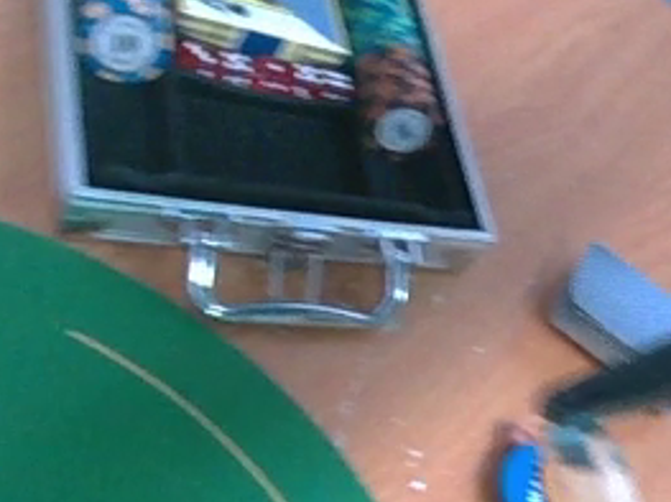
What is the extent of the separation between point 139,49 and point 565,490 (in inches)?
14.31

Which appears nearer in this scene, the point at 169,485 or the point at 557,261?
the point at 169,485

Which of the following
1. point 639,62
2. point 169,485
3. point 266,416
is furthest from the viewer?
point 639,62

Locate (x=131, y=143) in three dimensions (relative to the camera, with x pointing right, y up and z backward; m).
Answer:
(-0.090, 0.047, -0.463)

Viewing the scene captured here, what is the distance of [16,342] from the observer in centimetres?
39.5

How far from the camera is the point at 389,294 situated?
46.8 cm

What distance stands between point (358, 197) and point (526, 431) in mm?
139

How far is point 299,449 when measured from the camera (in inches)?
16.43

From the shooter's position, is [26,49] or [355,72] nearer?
[26,49]

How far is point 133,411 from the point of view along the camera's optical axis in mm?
398

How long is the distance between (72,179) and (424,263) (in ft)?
0.577

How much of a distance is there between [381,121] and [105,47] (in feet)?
0.449

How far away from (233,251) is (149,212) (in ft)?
0.166

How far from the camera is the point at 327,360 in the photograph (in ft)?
1.483

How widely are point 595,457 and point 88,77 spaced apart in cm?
35.7

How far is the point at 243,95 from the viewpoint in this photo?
506 mm

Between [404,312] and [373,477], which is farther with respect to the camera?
[404,312]

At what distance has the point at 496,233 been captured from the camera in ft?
1.796

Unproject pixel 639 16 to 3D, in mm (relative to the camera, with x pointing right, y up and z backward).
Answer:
(233, 180, -755)

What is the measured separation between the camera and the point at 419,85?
0.522m

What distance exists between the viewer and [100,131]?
45.7cm

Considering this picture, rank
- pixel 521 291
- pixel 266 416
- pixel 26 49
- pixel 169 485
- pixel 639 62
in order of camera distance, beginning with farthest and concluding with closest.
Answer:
1. pixel 639 62
2. pixel 521 291
3. pixel 26 49
4. pixel 266 416
5. pixel 169 485

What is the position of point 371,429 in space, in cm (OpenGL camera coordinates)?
(1.6, -7.9, -44.0)
